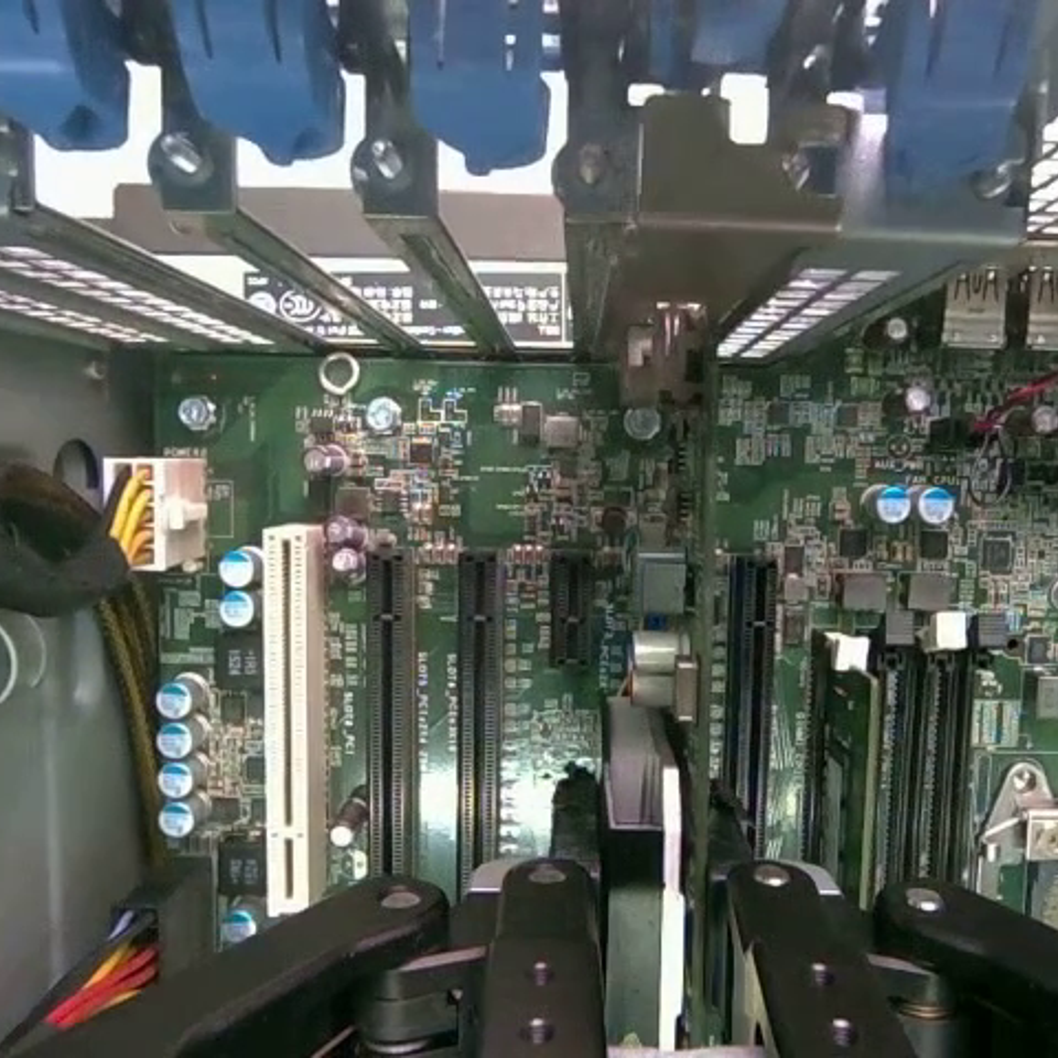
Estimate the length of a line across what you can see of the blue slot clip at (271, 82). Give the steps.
Actual size ≈ 1.3 cm
Edge pixels: (186, 82), (342, 82)
Apparent size = 342 − 186 = 156 px
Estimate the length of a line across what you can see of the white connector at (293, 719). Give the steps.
Actual size ≈ 1.3 cm
Edge pixels: (263, 719), (325, 719)
Apparent size = 325 − 263 = 62 px
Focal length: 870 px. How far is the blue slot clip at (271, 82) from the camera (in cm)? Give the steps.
Distance from the camera = focal length × actual size / apparent size = 870 × 1.3 / 156 = 7.2 cm
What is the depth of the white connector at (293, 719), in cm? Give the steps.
Distance from the camera = focal length × actual size / apparent size = 870 × 1.3 / 62 = 18.2 cm
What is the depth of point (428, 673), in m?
0.200
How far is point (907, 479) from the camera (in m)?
0.199
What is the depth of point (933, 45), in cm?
7.2
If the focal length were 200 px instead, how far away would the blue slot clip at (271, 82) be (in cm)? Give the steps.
Distance from the camera = focal length × actual size / apparent size = 200 × 1.3 / 156 = 1.7 cm
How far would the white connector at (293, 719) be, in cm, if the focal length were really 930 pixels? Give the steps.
Distance from the camera = focal length × actual size / apparent size = 930 × 1.3 / 62 = 19.5 cm
